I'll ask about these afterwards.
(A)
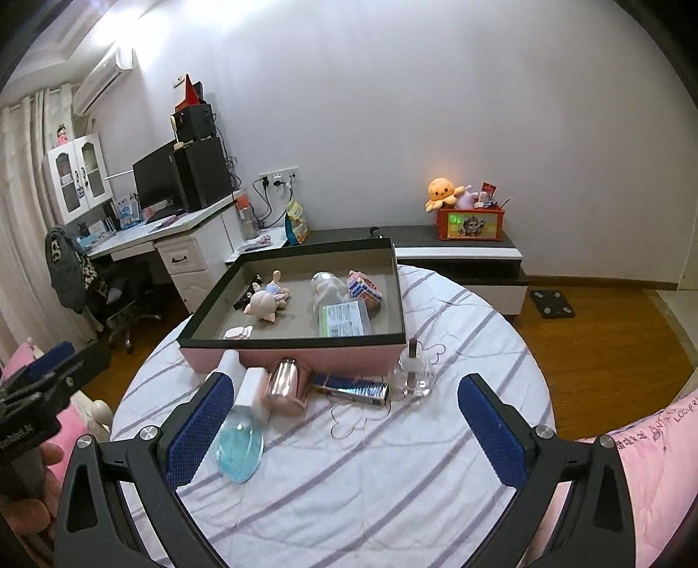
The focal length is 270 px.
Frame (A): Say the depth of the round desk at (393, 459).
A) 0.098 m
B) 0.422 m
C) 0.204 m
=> C) 0.204 m
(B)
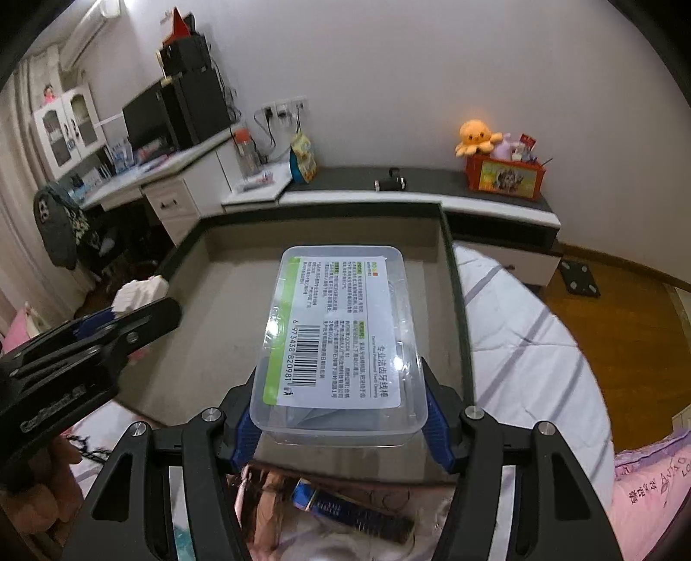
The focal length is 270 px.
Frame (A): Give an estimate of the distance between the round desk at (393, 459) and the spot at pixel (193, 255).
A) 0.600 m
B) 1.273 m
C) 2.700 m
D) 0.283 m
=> B) 1.273 m
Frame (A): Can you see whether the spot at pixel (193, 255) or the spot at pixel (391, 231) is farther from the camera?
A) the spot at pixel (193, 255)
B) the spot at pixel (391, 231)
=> B) the spot at pixel (391, 231)
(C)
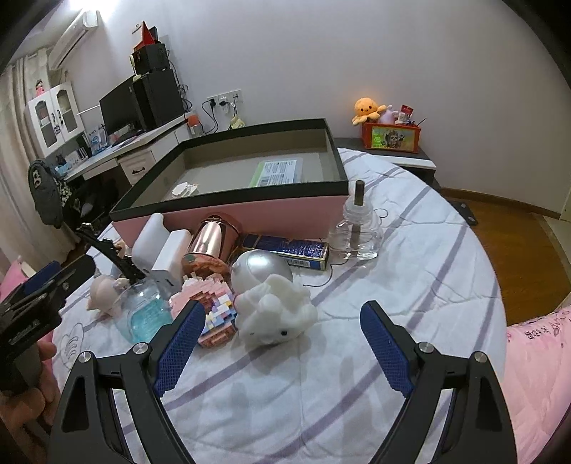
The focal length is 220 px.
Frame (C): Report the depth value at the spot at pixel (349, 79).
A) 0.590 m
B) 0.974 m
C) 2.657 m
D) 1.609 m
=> B) 0.974 m
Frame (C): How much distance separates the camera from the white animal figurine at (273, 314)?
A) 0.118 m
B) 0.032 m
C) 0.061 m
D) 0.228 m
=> A) 0.118 m
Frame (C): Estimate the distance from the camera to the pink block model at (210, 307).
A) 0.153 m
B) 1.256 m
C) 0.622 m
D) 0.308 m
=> A) 0.153 m
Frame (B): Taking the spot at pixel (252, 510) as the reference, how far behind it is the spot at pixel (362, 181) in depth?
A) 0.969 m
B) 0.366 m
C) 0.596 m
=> A) 0.969 m
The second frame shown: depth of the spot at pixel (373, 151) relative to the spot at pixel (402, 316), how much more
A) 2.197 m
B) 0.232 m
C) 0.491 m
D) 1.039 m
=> D) 1.039 m
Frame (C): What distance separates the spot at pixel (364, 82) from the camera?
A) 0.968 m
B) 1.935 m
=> A) 0.968 m
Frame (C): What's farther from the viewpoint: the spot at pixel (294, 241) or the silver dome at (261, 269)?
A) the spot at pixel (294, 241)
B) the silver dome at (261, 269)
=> A) the spot at pixel (294, 241)
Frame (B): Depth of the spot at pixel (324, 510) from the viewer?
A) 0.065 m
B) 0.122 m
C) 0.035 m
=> B) 0.122 m
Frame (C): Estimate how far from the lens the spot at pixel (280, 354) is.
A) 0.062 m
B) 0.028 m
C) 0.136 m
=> C) 0.136 m
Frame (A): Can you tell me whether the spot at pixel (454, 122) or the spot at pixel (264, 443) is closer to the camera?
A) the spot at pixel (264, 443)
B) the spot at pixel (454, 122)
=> A) the spot at pixel (264, 443)
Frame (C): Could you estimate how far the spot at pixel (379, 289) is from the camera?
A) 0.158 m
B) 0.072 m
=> A) 0.158 m
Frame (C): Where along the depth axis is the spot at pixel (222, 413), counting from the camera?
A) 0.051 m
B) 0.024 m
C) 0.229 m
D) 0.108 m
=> D) 0.108 m
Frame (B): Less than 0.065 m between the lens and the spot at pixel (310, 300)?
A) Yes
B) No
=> B) No
